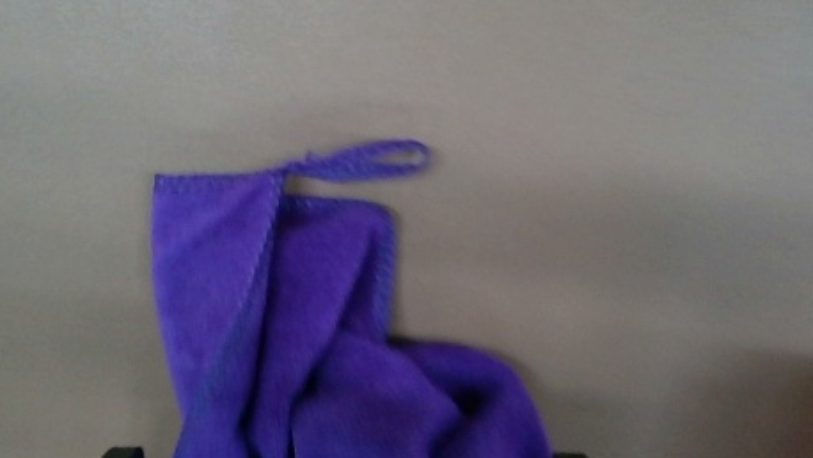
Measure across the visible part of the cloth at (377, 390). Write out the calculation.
Real size ≈ 12.0 cm
Edges: (176, 390), (526, 390)
Size in pixels = 526 - 176 = 350 px
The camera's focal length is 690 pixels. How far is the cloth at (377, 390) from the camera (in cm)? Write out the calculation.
Depth = focal length × real size / size in pixels = 690 × 12.0 / 350 = 23.7 cm
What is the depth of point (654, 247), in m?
0.239
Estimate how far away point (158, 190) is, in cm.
23.1
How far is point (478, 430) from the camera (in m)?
0.229
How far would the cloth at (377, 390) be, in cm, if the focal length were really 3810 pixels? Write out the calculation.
Depth = focal length × real size / size in pixels = 3810 × 12.0 / 350 = 130.6 cm
